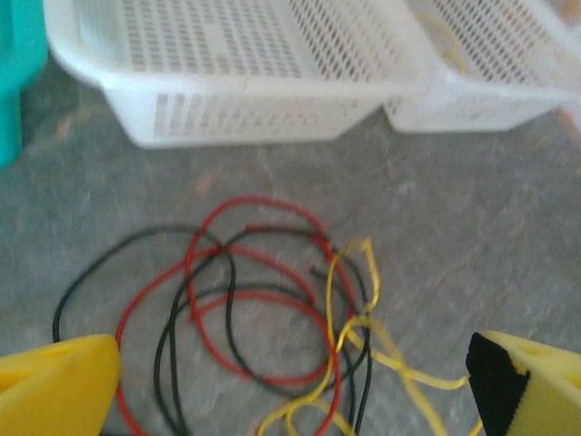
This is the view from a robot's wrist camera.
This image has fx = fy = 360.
Prompt: Relative to the gripper, is the teal basket at (23, 40) on the right or the left in this photo?
Response: left

Prompt: Compared with the white basket at (281, 97), which side is the teal basket at (23, 40) on in the image, left or right?
Response: left

Prompt: Would going 9.1 in forward take the gripper's fingertips beyond the white basket at (281, 97)?
Response: yes

Prompt: Does 10 in of forward motion overshoot the teal basket at (23, 40), in terms of where the gripper's fingertips end up?
Response: yes

